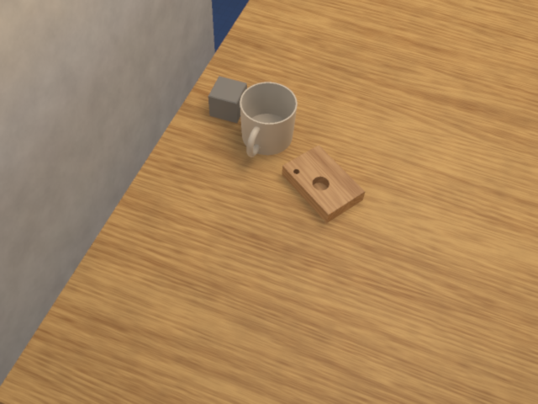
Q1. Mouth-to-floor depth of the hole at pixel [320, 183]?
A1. approximately 16 millimetres

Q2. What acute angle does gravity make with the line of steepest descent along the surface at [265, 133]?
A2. approximately 2°

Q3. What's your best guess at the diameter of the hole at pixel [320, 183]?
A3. approximately 26 millimetres

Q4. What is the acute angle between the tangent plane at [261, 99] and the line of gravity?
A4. approximately 2°

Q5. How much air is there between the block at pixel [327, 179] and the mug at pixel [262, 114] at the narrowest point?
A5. approximately 35 millimetres

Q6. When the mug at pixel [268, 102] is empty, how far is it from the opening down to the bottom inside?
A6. approximately 67 millimetres

